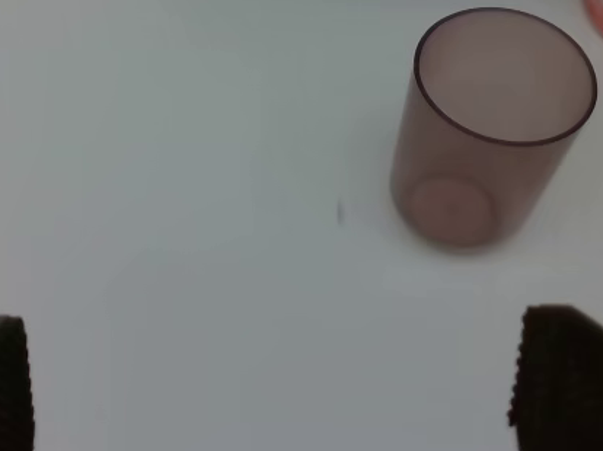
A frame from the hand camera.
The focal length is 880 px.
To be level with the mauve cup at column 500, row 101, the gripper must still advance 0.248 m.
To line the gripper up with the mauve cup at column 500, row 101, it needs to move 0.105 m to the right.
